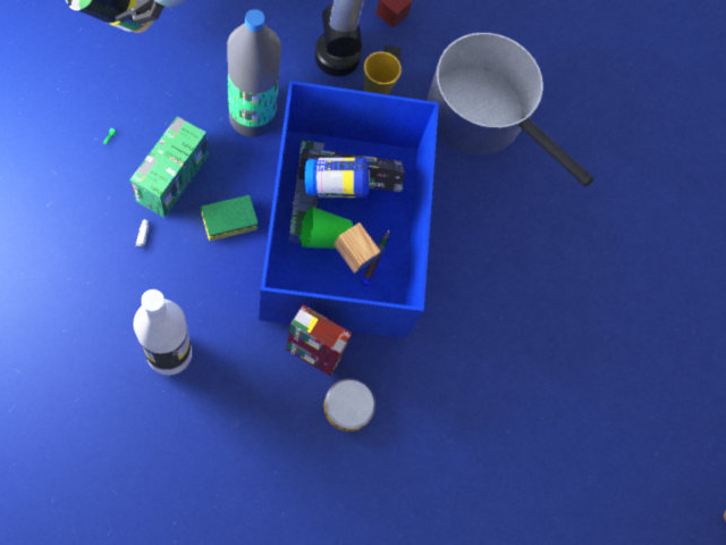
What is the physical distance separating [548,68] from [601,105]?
13.0cm

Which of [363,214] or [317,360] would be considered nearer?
[317,360]

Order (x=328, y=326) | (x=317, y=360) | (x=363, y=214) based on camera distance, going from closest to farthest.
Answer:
1. (x=328, y=326)
2. (x=317, y=360)
3. (x=363, y=214)

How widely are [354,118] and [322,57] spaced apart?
6.78 inches

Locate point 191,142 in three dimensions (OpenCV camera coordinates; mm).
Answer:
(-299, -226, 1526)

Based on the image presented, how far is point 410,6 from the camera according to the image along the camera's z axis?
1.75 metres

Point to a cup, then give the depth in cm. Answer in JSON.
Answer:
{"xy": [381, 72], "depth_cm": 169.6}

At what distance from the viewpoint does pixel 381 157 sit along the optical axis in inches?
65.61

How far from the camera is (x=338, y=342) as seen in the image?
1.37 m

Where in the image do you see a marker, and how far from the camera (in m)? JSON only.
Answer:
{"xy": [376, 262], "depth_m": 1.581}

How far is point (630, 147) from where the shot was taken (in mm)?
1749

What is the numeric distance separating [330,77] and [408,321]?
54.3 cm

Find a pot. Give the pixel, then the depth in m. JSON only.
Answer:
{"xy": [492, 98], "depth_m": 1.740}

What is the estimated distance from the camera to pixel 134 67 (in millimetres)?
1665

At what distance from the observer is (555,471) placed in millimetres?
1513

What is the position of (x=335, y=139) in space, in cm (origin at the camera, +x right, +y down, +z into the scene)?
(-5.3, -25.3, 166.6)

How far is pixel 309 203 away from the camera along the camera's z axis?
1576 millimetres

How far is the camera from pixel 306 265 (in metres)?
1.58

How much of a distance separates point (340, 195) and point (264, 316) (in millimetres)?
245
